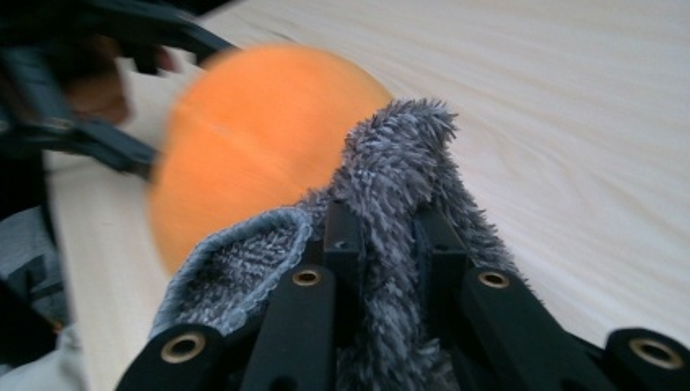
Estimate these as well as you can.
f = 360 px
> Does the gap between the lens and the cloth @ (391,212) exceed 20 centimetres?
Nope
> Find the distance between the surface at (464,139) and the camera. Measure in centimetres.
22
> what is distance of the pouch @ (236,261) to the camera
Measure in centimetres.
10
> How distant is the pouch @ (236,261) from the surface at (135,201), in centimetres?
20
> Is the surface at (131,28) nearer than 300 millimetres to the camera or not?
Yep
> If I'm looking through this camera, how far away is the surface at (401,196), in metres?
0.09
